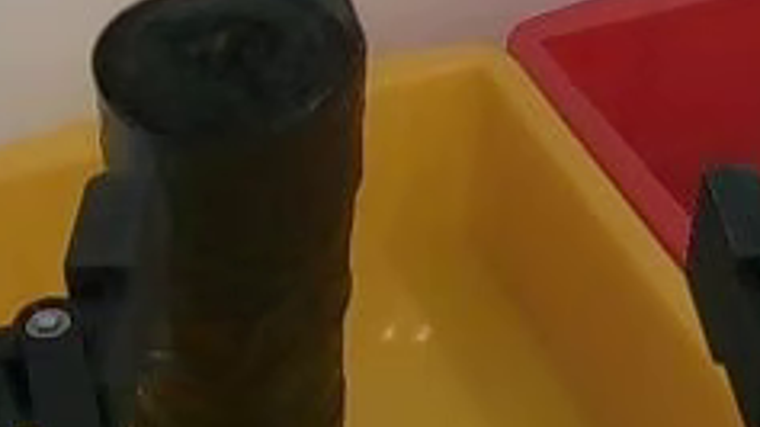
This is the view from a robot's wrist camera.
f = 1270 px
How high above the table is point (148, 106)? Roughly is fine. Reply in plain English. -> It's 17cm up.
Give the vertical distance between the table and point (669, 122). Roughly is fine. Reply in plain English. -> It's 2cm up.
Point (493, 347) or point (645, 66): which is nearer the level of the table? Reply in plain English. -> Point (493, 347) is lower.
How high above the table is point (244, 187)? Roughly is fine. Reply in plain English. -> It's 16cm up.
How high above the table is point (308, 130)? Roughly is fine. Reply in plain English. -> It's 16cm up.
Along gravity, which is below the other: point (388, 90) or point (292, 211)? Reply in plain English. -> It's point (388, 90).
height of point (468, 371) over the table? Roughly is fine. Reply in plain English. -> It's 0cm up.
